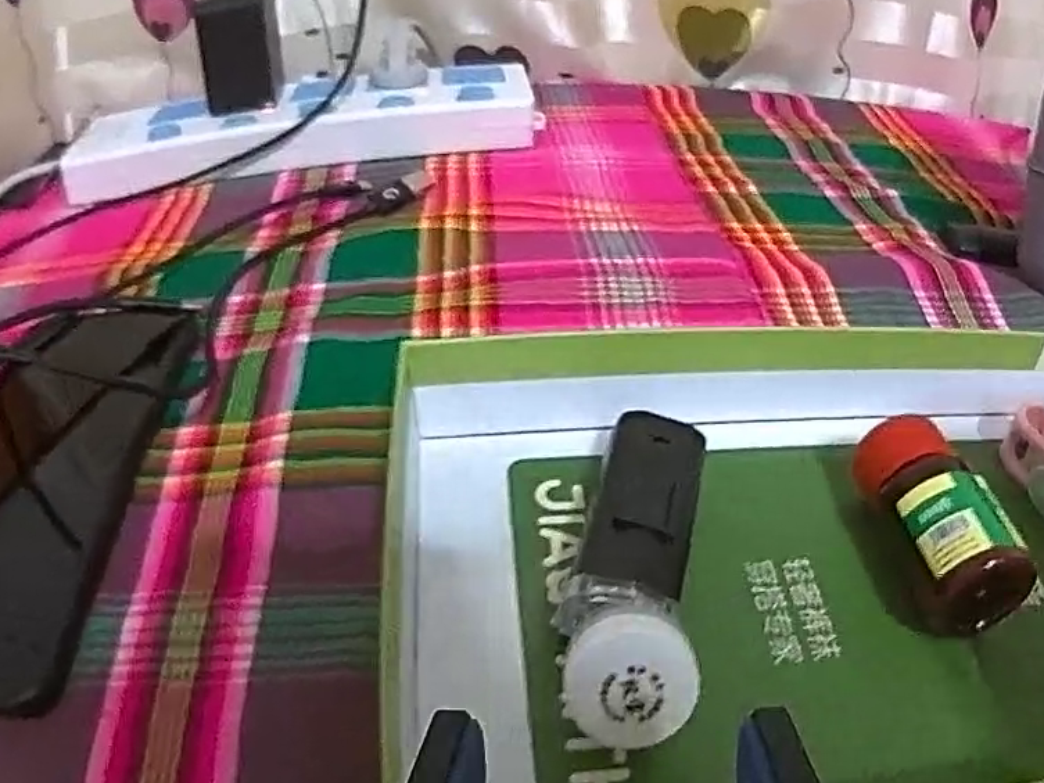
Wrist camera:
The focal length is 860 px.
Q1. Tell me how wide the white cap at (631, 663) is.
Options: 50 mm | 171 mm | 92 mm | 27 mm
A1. 27 mm

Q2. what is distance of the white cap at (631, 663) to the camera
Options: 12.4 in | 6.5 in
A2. 6.5 in

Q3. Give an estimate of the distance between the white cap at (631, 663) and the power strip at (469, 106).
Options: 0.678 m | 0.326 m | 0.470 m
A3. 0.326 m

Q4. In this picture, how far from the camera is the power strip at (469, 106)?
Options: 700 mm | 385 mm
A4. 385 mm

